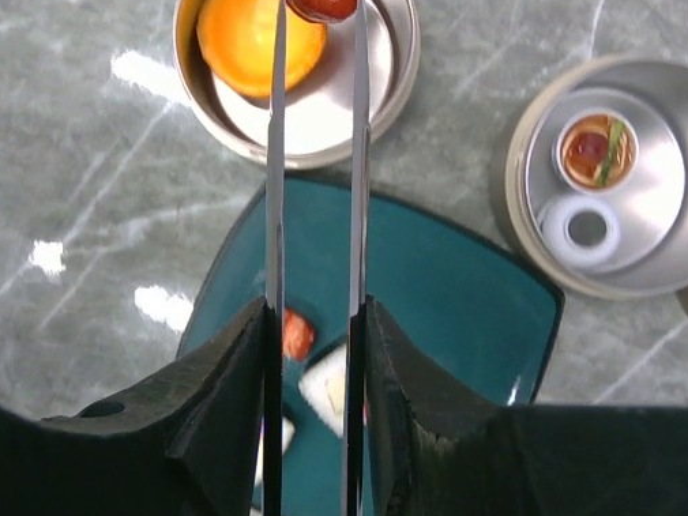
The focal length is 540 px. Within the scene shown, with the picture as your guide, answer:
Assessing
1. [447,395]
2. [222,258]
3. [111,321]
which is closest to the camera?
[447,395]

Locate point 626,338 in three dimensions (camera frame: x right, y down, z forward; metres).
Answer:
(0.161, 0.046, 0.309)

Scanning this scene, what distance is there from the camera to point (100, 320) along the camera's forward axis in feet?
1.00

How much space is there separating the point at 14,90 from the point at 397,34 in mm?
213

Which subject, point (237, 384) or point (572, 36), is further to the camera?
point (572, 36)

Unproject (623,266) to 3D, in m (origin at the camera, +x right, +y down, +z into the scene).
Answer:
(0.148, 0.004, 0.285)

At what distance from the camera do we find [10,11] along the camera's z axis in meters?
0.29

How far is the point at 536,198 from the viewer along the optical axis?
283 mm

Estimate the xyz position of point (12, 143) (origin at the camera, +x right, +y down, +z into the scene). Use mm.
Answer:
(-186, -64, 294)

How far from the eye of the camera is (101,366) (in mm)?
307

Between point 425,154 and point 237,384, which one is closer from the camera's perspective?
point 237,384

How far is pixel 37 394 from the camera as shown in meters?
0.31

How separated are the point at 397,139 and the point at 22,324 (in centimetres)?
23.9

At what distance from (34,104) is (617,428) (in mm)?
335

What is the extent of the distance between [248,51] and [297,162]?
0.187 feet

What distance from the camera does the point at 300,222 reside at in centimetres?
28.0

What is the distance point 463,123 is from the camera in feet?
0.97

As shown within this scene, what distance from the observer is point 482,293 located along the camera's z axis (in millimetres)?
286

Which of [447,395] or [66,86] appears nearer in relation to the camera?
[447,395]

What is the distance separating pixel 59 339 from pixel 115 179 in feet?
0.32

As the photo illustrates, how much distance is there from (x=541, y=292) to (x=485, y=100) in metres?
0.11

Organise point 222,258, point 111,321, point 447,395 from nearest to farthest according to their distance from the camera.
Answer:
point 447,395
point 222,258
point 111,321

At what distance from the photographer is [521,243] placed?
0.857ft
